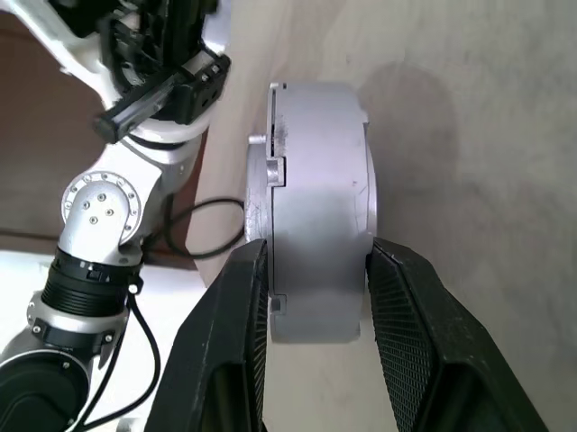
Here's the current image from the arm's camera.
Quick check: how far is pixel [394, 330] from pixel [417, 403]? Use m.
0.015 m
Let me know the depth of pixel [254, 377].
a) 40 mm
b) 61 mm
b
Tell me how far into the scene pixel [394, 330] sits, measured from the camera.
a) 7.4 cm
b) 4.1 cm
a
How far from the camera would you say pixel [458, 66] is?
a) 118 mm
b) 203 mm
a
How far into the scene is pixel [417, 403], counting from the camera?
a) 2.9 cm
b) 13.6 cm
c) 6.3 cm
c
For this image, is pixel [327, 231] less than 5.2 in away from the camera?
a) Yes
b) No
a
